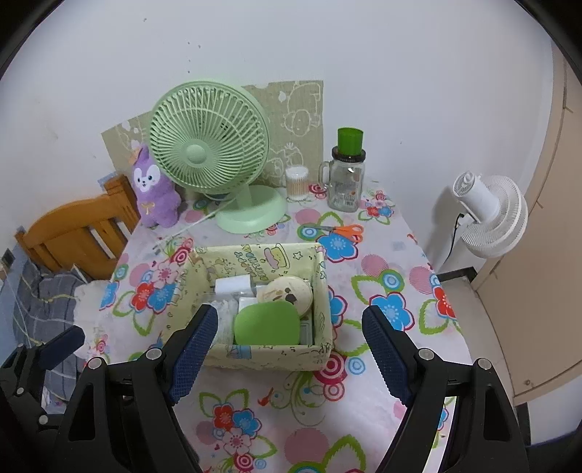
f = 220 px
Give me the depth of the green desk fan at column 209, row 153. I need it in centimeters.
29.9
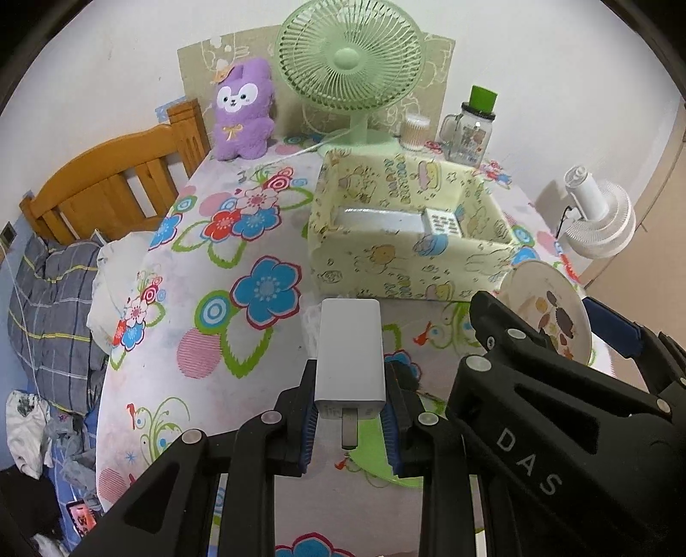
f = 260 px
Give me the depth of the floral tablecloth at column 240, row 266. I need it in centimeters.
30.7
